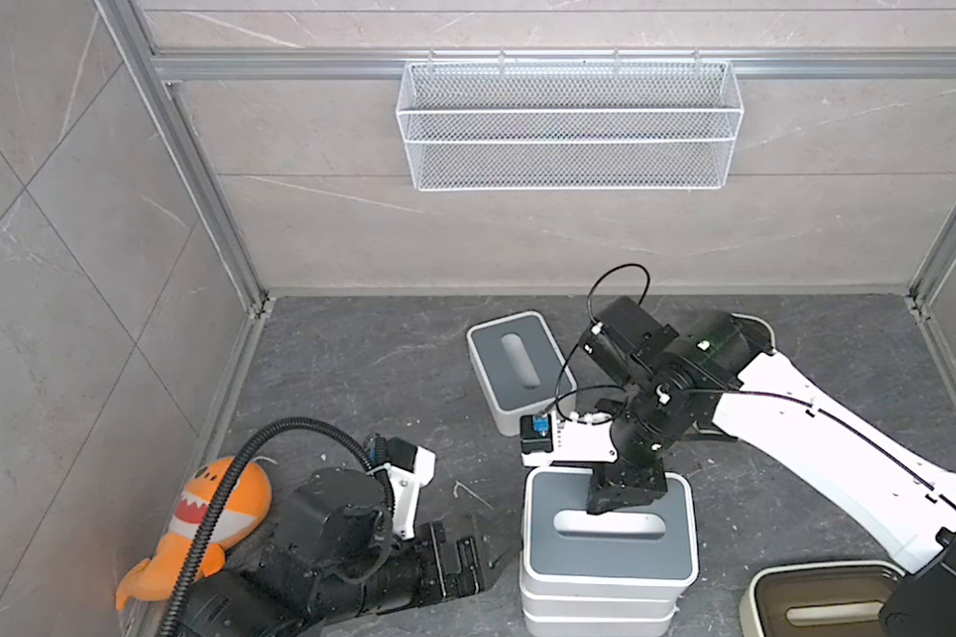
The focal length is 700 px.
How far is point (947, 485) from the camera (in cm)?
48.7
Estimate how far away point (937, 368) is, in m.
1.15
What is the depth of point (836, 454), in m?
0.50
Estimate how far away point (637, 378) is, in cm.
60.2
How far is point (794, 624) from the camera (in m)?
0.80
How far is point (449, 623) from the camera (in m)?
0.87
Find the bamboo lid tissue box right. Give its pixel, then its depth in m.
(538, 601), 0.801 m
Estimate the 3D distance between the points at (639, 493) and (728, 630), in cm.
31.3
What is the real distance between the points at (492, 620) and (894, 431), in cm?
65.3
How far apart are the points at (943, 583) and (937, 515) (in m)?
0.04
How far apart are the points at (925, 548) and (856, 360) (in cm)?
72.9
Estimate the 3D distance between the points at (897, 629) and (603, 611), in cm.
37.1
